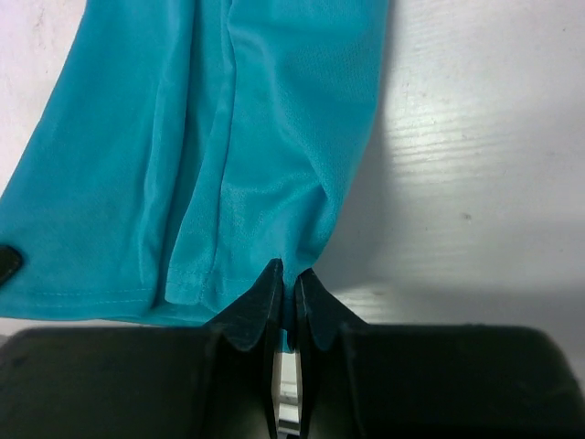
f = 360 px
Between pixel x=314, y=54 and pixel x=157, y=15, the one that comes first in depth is pixel x=314, y=54.
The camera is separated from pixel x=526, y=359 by 31 mm.
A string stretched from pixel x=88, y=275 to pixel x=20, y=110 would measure 223 mm.
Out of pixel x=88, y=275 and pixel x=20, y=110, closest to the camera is pixel x=88, y=275.
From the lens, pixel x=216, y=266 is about 188 mm away.
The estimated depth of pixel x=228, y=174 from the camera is 194 mm.
